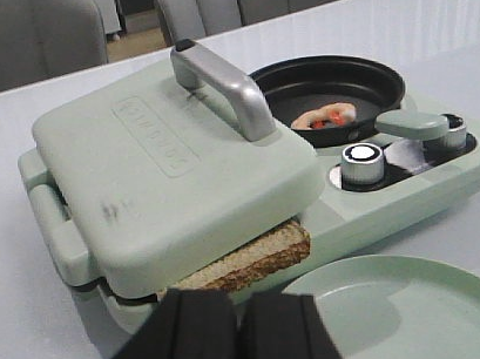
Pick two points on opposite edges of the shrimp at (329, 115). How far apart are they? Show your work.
Real size ~ 5.8 cm
Opposite edges: (294, 121), (354, 111)
Size in pixels = sqrt((354 - 294)**2 + (121 - 111)**2) = 61 px
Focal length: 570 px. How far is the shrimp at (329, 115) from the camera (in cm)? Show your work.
Distance from the camera = focal length * real size / size in pixels = 570 * 5.8 / 61 = 54.2 cm
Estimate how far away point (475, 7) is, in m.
0.922
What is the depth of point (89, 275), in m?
0.378
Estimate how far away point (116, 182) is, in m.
0.413
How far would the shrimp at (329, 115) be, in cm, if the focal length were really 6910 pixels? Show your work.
Distance from the camera = focal length * real size / size in pixels = 6910 * 5.8 / 61 = 657.0 cm
